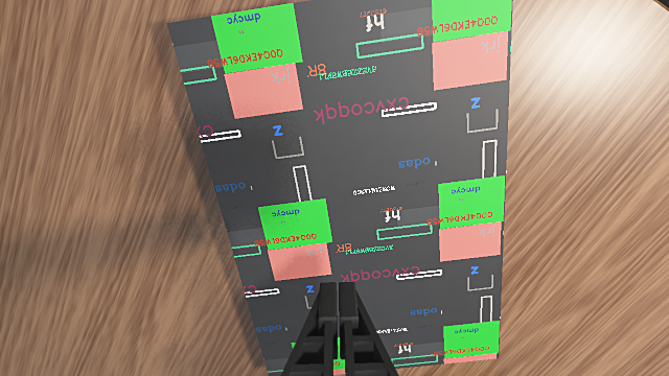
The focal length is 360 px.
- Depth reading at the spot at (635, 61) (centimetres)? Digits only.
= 19.9
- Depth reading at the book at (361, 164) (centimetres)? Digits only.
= 20.4
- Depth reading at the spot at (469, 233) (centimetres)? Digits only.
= 22.0
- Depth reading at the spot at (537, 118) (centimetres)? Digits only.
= 21.1
